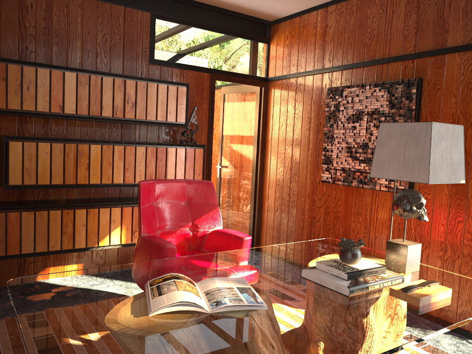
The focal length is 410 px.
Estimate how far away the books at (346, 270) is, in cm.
186.8
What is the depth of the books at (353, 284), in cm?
185.5
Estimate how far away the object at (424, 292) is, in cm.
169.6
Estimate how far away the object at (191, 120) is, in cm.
382.8
